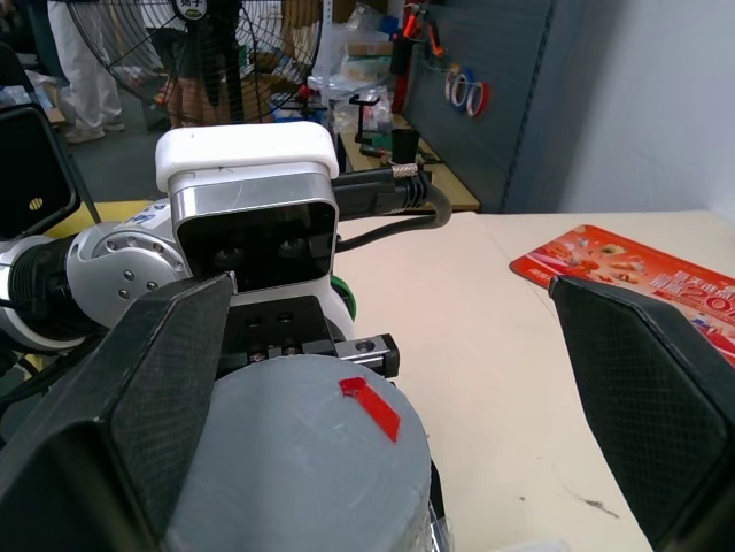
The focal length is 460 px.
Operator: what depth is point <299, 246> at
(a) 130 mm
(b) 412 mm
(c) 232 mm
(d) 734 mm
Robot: (a)
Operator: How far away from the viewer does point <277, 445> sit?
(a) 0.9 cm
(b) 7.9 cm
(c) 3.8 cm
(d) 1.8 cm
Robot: (b)
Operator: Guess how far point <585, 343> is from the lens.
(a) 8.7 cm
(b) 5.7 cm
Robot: (a)
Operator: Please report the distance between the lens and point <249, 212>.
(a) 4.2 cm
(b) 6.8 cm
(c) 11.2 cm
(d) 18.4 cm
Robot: (c)
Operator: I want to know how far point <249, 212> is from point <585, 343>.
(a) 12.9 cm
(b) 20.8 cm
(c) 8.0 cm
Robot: (c)
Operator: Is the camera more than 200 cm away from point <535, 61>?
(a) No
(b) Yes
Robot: (a)
